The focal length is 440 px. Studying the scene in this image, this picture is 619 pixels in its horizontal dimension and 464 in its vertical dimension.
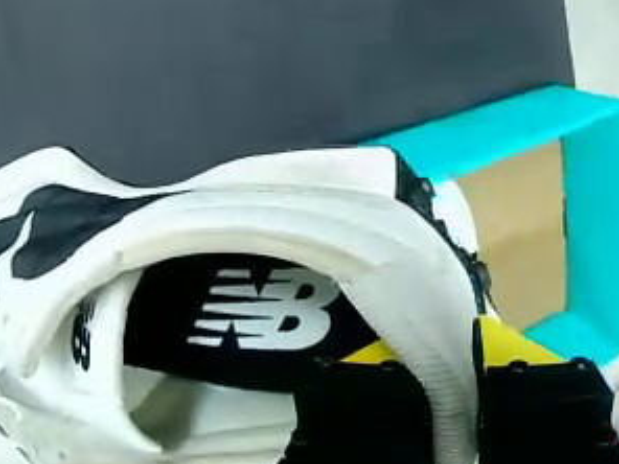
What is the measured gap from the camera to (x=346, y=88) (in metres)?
0.415

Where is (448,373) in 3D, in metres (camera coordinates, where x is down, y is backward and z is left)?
(0.031, -0.089, -0.028)

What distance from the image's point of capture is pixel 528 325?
23.34 inches

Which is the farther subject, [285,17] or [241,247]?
[285,17]

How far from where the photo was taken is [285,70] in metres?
0.400

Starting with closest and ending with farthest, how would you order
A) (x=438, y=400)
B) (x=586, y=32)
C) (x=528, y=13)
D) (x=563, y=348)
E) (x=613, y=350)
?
(x=438, y=400), (x=528, y=13), (x=613, y=350), (x=563, y=348), (x=586, y=32)

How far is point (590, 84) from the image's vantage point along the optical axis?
1.289m

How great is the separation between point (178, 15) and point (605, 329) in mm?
652

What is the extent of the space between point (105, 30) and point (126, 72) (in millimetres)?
46

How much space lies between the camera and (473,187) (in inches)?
18.84

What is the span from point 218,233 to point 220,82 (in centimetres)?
33.1

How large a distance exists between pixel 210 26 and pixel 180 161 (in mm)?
131

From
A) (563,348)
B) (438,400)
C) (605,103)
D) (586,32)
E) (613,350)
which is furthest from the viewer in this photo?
(586,32)

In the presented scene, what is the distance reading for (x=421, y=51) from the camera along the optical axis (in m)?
0.409

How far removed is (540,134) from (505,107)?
0.108 m

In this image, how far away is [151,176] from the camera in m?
0.423

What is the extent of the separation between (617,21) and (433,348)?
1746mm

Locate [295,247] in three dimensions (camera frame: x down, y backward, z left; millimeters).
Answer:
(3, -98, 3)

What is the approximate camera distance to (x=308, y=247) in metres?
0.097

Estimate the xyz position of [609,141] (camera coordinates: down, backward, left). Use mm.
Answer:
(-92, -381, -317)

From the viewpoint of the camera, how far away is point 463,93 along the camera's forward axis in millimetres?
433

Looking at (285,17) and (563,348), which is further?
(563,348)

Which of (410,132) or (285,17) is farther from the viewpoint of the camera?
(410,132)
